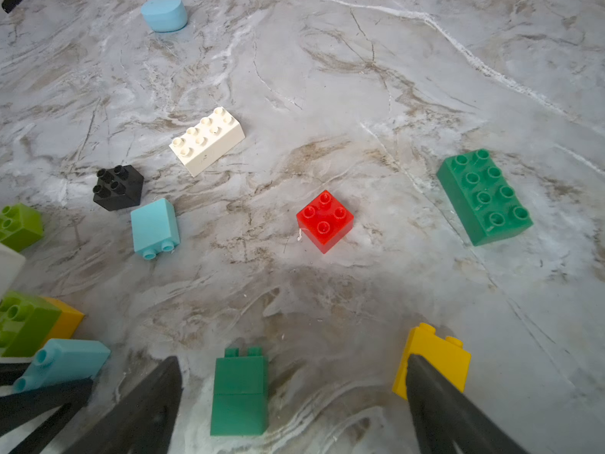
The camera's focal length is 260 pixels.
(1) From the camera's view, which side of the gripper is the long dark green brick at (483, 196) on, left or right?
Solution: Right
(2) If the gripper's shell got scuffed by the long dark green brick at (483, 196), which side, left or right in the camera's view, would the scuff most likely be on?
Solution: Right
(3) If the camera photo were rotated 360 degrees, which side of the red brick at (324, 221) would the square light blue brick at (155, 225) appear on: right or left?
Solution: Left
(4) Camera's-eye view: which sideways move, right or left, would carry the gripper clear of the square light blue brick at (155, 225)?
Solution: Right
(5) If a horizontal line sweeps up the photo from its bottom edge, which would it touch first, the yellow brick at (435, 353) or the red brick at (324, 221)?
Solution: The yellow brick
